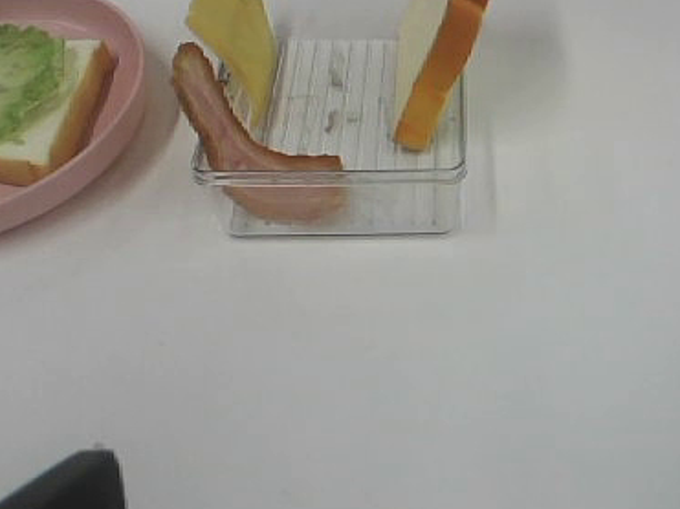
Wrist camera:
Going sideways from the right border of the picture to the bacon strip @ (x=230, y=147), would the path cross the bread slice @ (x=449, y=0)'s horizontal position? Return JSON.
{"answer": "yes"}

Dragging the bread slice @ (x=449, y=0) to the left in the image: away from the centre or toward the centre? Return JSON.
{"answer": "toward the centre"}

